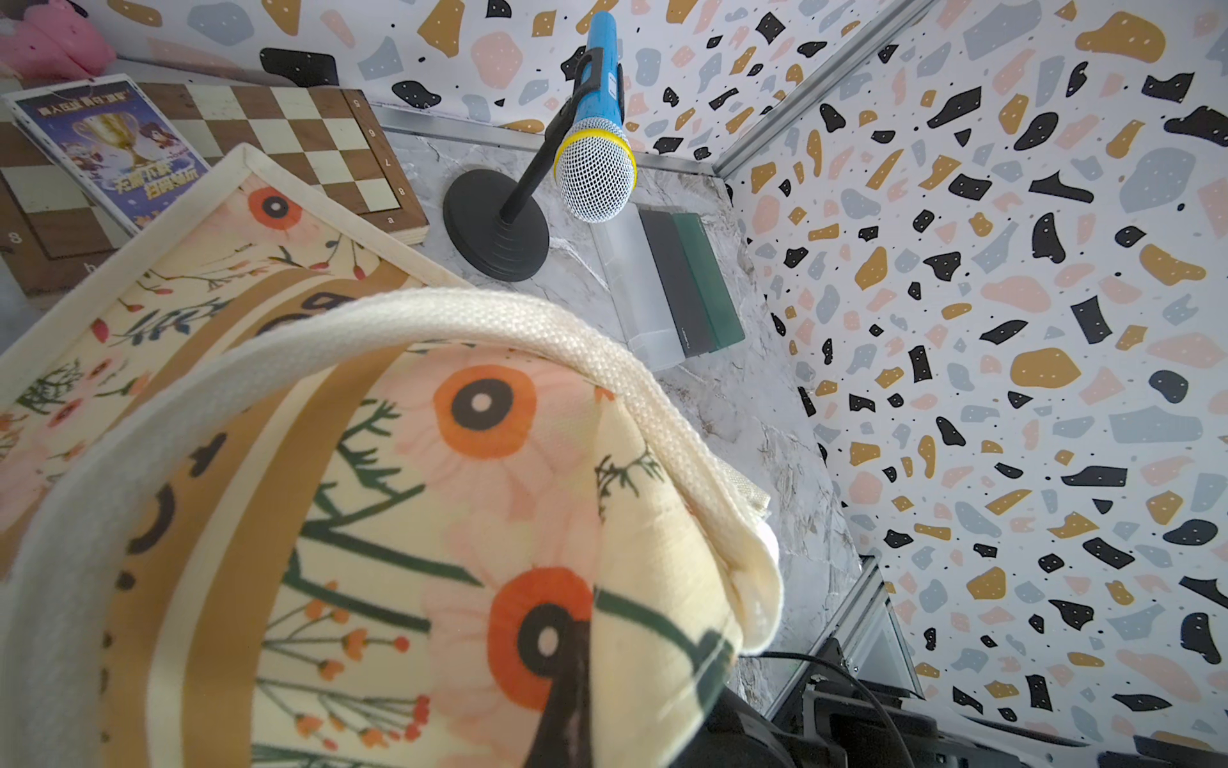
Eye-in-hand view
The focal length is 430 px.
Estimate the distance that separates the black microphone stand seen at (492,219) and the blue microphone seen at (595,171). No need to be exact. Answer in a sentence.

It's about 0.21 m.

